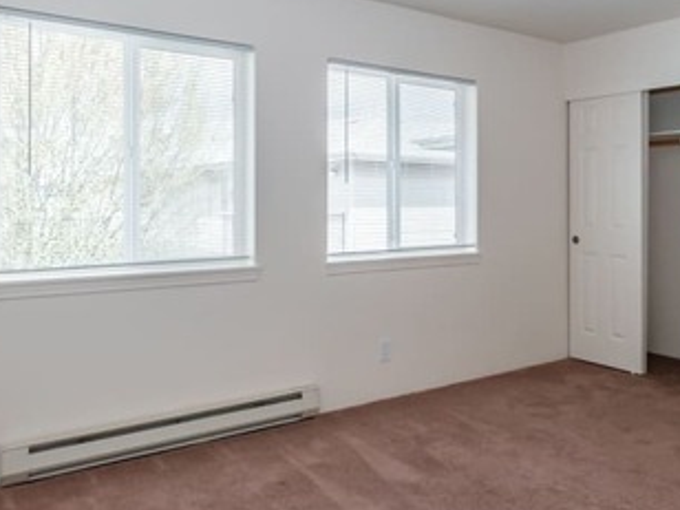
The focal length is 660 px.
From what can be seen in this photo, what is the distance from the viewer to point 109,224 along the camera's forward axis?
340cm

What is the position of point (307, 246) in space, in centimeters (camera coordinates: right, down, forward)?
(-17, -6, 390)

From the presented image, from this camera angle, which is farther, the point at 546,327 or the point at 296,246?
the point at 546,327

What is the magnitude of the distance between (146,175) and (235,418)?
4.39 ft

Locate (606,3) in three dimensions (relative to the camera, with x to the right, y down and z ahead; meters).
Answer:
(1.67, -1.58, 3.86)

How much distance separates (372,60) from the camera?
4.04 metres

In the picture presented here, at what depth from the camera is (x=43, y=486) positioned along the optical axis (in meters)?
3.16

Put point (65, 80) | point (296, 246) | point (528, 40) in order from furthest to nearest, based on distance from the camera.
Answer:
point (528, 40) > point (296, 246) > point (65, 80)

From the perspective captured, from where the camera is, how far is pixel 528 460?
3.28m

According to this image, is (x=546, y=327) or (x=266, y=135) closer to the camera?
(x=266, y=135)

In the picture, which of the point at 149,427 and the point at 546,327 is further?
the point at 546,327

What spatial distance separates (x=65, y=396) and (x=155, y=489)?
24.3 inches

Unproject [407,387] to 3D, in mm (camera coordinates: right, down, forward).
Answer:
(450, 833, 4355)

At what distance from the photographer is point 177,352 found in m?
3.53

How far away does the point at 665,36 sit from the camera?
4.23m

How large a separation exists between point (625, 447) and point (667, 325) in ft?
6.96

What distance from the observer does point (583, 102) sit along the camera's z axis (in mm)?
4896

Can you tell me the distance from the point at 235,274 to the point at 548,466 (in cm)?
185

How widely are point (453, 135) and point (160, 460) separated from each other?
272cm

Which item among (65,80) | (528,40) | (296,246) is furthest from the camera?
(528,40)

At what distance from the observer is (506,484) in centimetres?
302

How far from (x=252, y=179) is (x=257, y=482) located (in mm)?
1534

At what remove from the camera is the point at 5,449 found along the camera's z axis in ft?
10.2
